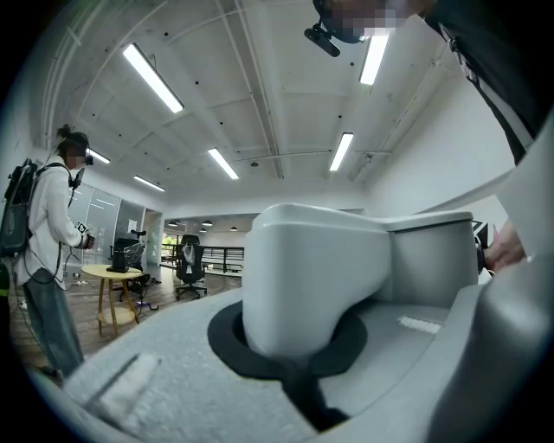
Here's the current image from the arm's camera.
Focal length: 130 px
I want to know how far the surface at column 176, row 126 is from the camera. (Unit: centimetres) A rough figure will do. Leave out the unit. 215
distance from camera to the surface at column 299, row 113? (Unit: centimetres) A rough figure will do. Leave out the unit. 206
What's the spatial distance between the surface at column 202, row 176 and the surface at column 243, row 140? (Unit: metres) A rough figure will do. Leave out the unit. 2.37
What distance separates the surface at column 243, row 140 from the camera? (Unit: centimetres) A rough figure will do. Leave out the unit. 285
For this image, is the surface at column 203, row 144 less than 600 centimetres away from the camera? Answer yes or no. yes
